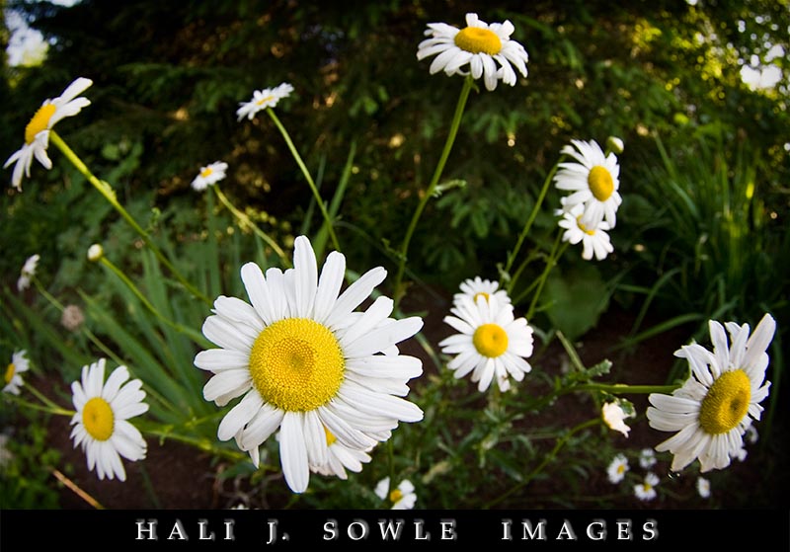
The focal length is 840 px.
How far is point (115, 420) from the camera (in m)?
0.262
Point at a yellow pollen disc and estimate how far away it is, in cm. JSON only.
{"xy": [296, 364], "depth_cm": 20.3}
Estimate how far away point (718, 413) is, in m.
0.218
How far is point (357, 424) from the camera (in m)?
0.200
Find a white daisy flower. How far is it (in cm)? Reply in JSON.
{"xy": [309, 362], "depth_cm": 20.2}
